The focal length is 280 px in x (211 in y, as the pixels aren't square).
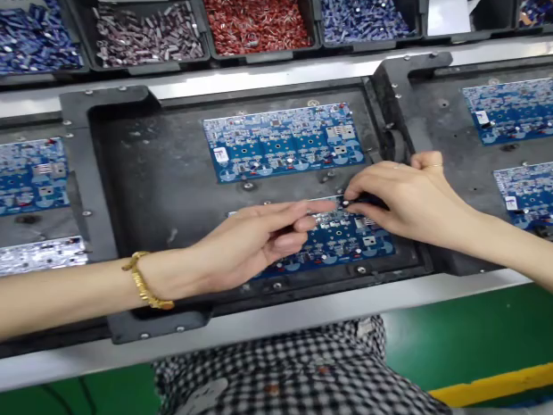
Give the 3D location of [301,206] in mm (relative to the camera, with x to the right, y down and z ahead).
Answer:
(21, -1, 237)

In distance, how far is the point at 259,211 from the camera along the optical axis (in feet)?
0.78

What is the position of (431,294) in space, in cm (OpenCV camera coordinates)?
(16.7, 12.3, 29.3)

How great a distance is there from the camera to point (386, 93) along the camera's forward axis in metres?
0.28

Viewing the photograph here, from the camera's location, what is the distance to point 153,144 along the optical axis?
0.30m

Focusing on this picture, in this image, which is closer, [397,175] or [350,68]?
[397,175]

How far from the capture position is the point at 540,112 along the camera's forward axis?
12.64 inches

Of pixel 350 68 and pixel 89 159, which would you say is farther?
pixel 350 68

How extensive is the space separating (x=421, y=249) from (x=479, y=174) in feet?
0.45

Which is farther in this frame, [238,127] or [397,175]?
[238,127]

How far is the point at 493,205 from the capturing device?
0.30 meters

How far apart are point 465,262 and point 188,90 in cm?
35.6

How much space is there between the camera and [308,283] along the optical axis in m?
0.29

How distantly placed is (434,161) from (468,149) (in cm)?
11.3

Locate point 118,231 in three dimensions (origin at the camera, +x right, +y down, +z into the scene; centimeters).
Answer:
(-15.8, 3.2, 28.9)

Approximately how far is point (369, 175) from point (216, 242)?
15.1cm

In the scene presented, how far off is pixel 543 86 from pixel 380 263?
1.150 feet

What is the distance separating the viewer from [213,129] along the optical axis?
0.30 metres

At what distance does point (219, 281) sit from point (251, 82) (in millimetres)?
270

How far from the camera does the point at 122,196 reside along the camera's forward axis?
0.956 ft

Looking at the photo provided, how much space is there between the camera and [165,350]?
0.28 meters
